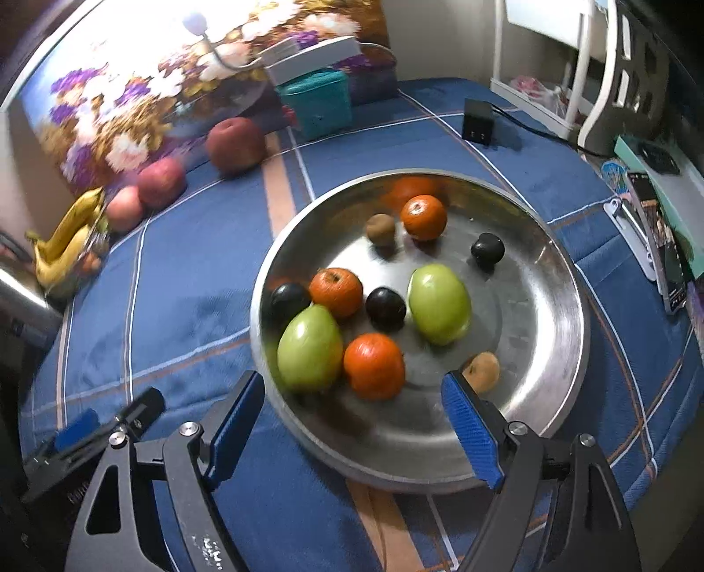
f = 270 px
<question>Edge to edge, how wide is the green fruit?</question>
<answer>~3.9 cm.</answer>
<question>distance the black adapter seen at column 477, row 126 and the green fruit seen at column 310, row 350</question>
<answer>~31.1 cm.</answer>
<question>How far apart are the orange seen at column 374, row 365 and the steel bowl seen at column 567, row 365 in real space, point to point?</question>
<answer>~12.9 cm.</answer>
<question>Which one's further back, the black adapter or the green fruit?</question>
<answer>The black adapter.</answer>
